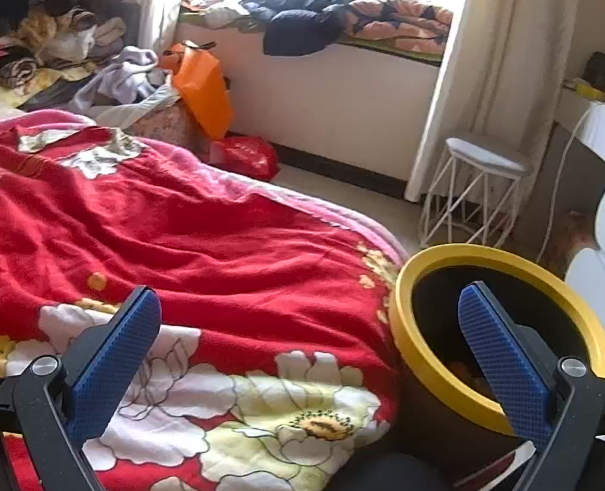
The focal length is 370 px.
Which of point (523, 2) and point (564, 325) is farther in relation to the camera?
point (523, 2)

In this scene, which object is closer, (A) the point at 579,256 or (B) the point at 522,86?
(A) the point at 579,256

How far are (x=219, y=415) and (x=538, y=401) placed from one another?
221 mm

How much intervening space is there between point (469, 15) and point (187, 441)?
140.5 cm

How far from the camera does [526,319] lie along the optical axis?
42.6cm

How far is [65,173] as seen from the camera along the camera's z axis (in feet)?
1.372

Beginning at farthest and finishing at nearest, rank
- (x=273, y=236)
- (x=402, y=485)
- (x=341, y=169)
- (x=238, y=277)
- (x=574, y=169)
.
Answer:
(x=341, y=169) > (x=574, y=169) > (x=273, y=236) > (x=238, y=277) > (x=402, y=485)

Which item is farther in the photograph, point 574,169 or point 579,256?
point 574,169

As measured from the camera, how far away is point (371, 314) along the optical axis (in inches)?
13.98

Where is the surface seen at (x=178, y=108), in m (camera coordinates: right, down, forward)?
(-0.544, -0.580, 1.445)

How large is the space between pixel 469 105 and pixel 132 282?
1379 millimetres

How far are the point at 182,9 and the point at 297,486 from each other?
214.0 cm

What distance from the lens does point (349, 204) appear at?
160.5cm

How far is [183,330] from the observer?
0.269 meters

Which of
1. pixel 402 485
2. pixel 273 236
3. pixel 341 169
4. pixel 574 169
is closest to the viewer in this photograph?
pixel 402 485

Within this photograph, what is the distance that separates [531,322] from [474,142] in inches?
38.11

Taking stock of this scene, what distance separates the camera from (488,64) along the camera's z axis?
3.834 feet

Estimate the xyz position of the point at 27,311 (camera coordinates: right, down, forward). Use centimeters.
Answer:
(-22.4, 6.4, 23.6)

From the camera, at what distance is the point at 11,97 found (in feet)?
3.650

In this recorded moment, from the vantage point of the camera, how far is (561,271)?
98.6 cm

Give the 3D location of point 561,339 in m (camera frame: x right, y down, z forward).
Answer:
(0.327, 0.134, 0.373)

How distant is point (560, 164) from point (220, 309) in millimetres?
1507

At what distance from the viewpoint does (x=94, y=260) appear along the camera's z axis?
0.328 metres
